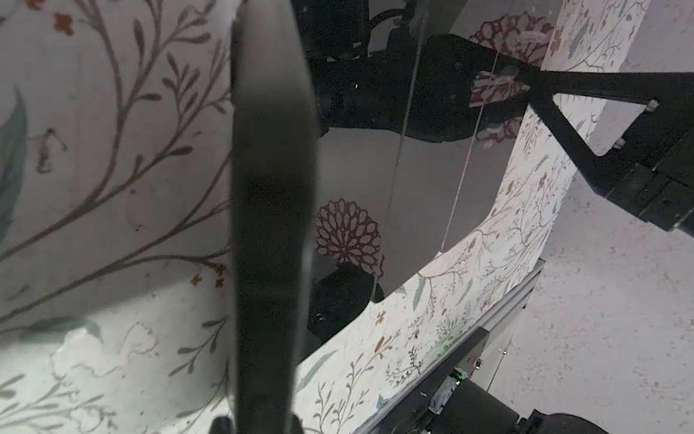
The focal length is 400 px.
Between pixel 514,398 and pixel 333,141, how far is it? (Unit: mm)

~715 millimetres

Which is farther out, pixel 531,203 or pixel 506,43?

pixel 531,203

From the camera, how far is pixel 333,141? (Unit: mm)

~136 millimetres

